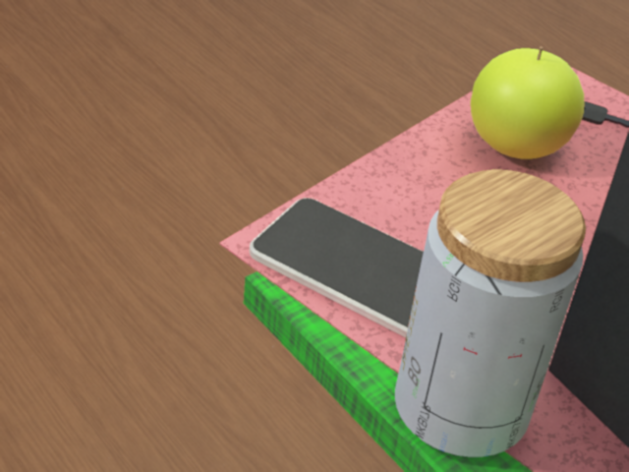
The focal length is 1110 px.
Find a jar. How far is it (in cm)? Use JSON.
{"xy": [487, 310], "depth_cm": 54.6}
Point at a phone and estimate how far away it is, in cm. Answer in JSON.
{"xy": [343, 261], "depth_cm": 72.8}
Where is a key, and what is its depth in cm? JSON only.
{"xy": [600, 115], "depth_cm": 89.4}
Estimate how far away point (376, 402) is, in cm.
65.2
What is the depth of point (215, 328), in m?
1.66
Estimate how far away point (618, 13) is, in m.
2.51
